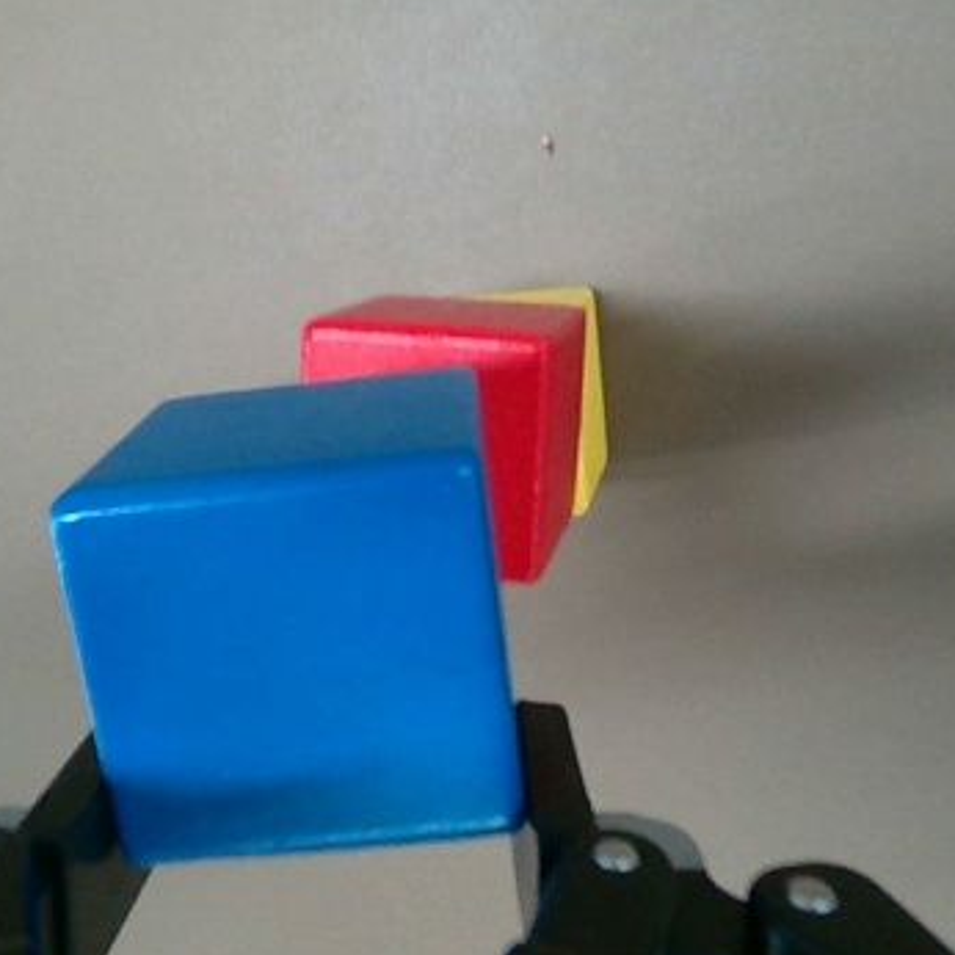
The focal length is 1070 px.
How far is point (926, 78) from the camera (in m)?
0.26
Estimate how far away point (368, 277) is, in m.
0.30
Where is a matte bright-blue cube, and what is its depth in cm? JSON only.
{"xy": [293, 625], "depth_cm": 12.8}
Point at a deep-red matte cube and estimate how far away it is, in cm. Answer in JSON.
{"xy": [536, 442], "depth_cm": 19.9}
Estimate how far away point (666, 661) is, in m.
0.30
